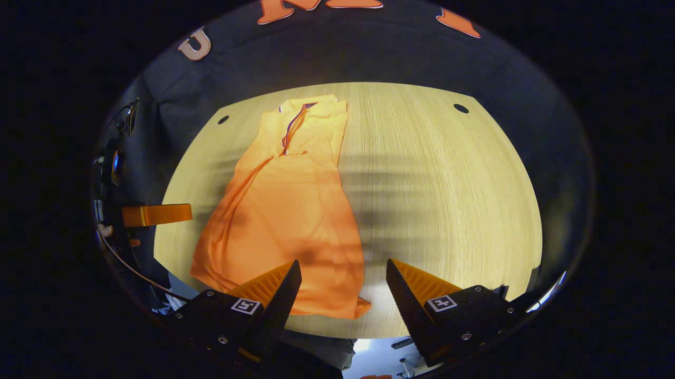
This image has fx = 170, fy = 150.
Report the depth value at the point at (413, 77). Give it in mm. Tell me briefly.
Its depth is about 404 mm.
From the desk at (448, 184), how far is the point at (328, 238)? Give it in mm. Tell me briefly.
Estimated: 229 mm.
i need the depth for the desk at (448, 184)
Give it in mm. Tell me briefly.
Its depth is about 255 mm.
